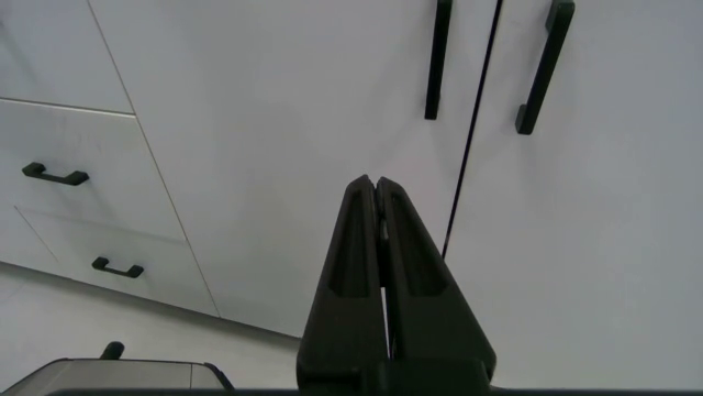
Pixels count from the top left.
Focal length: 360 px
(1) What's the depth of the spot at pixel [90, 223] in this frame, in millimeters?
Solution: 624 millimeters
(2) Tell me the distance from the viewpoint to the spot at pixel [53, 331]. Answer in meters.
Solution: 0.808 meters
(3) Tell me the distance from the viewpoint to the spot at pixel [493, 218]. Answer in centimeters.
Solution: 38.7 centimeters
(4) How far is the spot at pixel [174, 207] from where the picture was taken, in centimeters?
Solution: 53.1 centimeters
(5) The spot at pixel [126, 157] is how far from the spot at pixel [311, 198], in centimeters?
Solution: 26.8 centimeters
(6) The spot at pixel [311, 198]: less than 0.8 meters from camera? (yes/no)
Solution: yes
